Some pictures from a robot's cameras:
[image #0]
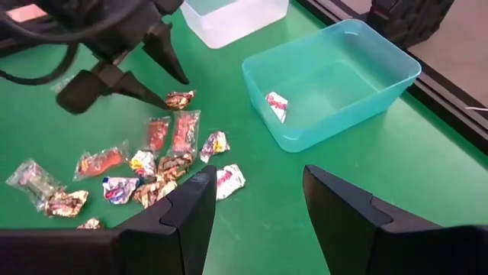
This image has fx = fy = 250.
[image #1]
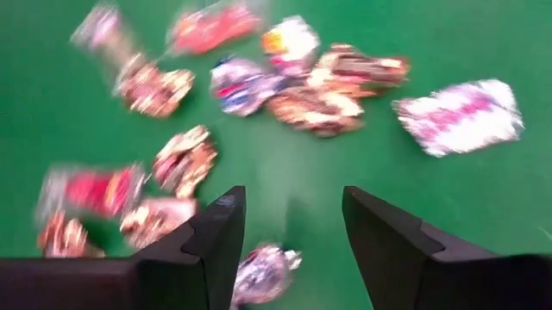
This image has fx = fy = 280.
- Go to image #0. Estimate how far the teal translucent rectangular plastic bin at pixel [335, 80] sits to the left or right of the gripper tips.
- Should be 12.6 centimetres right.
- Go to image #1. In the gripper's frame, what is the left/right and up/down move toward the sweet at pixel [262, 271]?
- The move is 1.7 centimetres left and 5.0 centimetres down.
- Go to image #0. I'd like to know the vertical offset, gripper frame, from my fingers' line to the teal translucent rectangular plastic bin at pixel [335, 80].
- The teal translucent rectangular plastic bin at pixel [335, 80] is 0.5 centimetres up.
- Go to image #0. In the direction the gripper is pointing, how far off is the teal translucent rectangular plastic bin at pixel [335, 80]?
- The teal translucent rectangular plastic bin at pixel [335, 80] is 27.8 centimetres ahead.
